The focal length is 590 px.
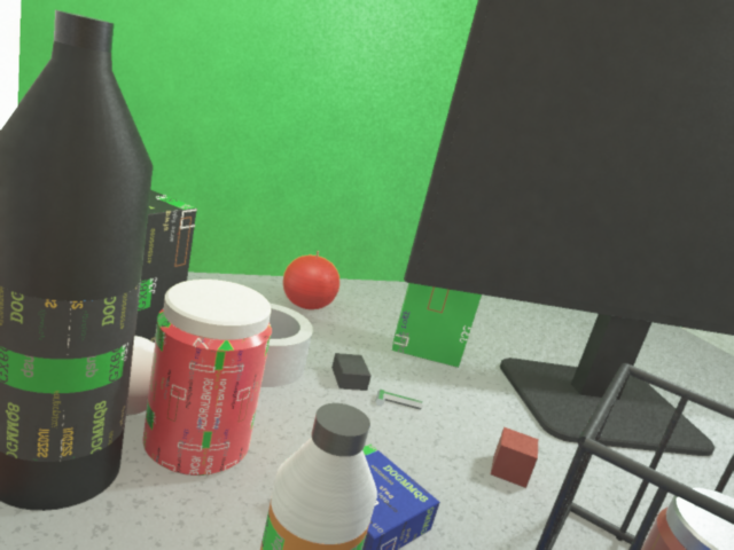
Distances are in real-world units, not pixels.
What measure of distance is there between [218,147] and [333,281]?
0.33 m

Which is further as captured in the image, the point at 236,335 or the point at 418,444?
the point at 418,444

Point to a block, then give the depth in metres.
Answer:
[515,457], 0.533 metres

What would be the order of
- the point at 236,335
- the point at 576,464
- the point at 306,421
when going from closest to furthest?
1. the point at 576,464
2. the point at 236,335
3. the point at 306,421

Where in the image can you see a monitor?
(591, 191)

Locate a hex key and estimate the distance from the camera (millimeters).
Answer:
(397, 399), 622 millimeters

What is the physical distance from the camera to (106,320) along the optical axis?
0.37m

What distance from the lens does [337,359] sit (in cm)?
64.5

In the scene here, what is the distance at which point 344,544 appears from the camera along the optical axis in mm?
314

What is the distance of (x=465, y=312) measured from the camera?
2.345 feet

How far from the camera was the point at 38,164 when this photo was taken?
31.6 cm

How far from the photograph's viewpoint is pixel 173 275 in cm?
57.2

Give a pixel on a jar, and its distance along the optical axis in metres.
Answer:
[205, 376], 0.421 metres

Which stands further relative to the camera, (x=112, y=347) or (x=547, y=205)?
(x=547, y=205)

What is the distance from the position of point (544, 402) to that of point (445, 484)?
8.50 inches

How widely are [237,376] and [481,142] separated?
325 mm

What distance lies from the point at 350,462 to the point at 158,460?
0.21 meters

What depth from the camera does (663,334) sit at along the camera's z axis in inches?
41.57

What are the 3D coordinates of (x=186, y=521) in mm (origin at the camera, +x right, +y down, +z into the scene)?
(-126, 173, 413)

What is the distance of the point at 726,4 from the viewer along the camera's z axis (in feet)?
1.86

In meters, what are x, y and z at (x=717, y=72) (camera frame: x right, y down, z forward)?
(0.349, -0.202, 0.590)
